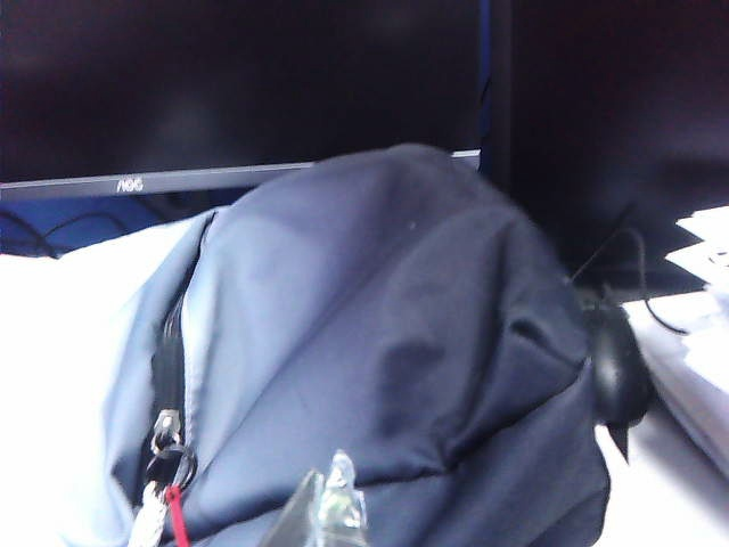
In this photo, of pixel 541,188 and pixel 376,434, the one closer to the camera is pixel 376,434.
By my estimate, pixel 398,246 is 25.6 cm from the camera.
Pixel 545,448 has a depth from the camera of 18.5 cm.
Between pixel 463,45 and pixel 56,468, the more distant from the lens is pixel 463,45.
The distance between the lens and pixel 10,114 is 44.2 cm.
The distance separating pixel 545,448 and pixel 541,188 is roughly 31.4 cm.
The distance from pixel 56,468 to pixel 10,114 is 34.6 cm.
